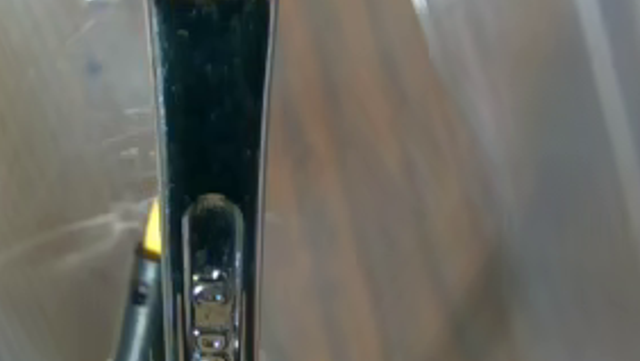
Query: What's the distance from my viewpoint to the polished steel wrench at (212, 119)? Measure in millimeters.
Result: ~71 mm.
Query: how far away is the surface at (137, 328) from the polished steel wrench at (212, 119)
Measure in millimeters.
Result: ~162 mm.
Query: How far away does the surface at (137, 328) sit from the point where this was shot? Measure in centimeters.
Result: ~21.8 cm.
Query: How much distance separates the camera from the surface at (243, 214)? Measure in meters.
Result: ~0.077 m.
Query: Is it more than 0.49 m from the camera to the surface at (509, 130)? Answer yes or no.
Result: No.
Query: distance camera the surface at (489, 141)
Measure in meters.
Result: ~0.219 m.
